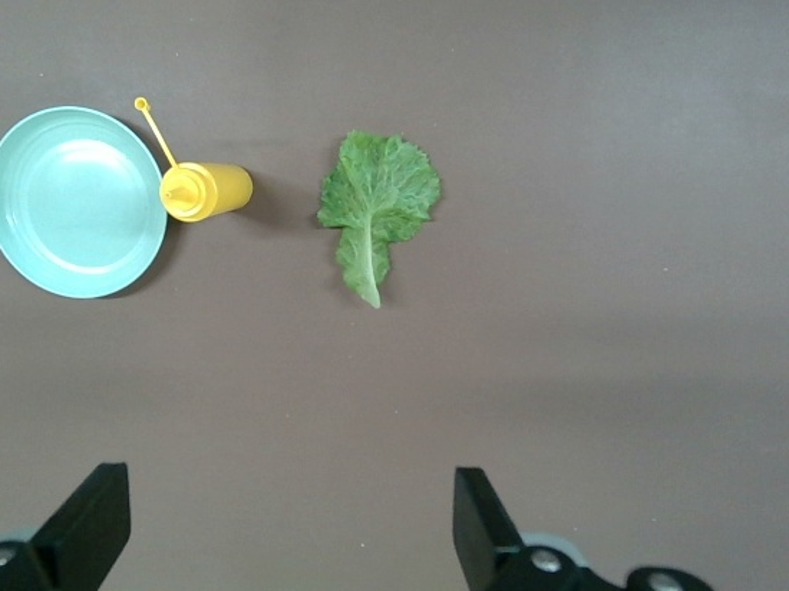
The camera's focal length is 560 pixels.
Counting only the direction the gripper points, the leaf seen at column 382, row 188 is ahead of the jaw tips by 41 cm.
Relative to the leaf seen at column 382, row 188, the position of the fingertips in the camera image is lower.
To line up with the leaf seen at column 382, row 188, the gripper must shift right.
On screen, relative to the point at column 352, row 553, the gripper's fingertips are higher.
